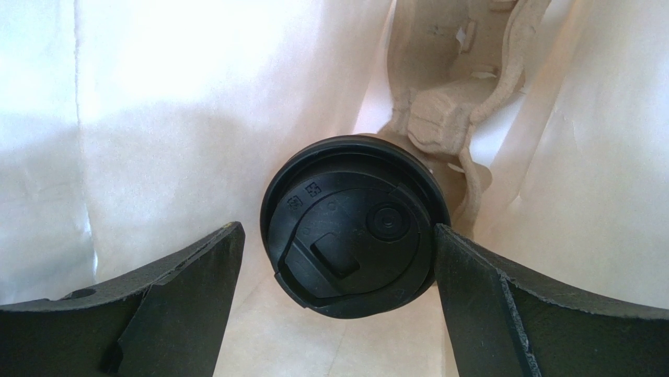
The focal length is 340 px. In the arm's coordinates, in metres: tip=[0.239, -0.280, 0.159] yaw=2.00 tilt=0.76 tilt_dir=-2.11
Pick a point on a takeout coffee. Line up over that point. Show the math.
Takeout coffee: pixel (353, 223)
Going straight down, the gripper lands at: (337, 235)
Gap right in the image ≈ 0.006 m
Gap up in the image ≈ 0.005 m
Image right, in the arm's axes = (cos(yaw), sin(yaw)) = (cos(2.00), sin(2.00)) = (-0.416, 0.909)
Image up, in the arm's axes = (-sin(yaw), cos(yaw)) = (-0.909, -0.416)
Move = gap right * image right + gap up * image up = 0.006 * (-0.416, 0.909) + 0.005 * (-0.909, -0.416) = (-0.007, 0.003) m
Target = tip + move = (0.239, -0.280) + (-0.007, 0.003) = (0.232, -0.277) m
Distance to move = sqrt((-0.007)^2 + 0.003^2) = 0.008 m
Lined up already (within 0.02 m)? 0.008 < 0.02, so yes
